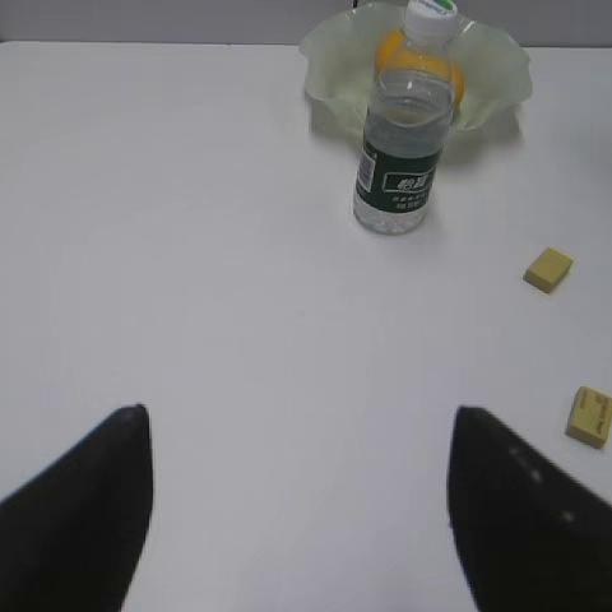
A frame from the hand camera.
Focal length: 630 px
<question>How far and in which direction is the small yellow eraser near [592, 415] from the gripper's fingertips? Give it as x, y, z in cm using camera axes x right, y down, z forward.</question>
<answer>(18.5, 4.8, 26.4)</answer>
<question>Relative to the point where the closed fingertips meet, find the position of the bottle along the camera axes x right, y down, z forward. Give the answer in cm.</question>
<answer>(8.2, -14.0, 30.8)</answer>
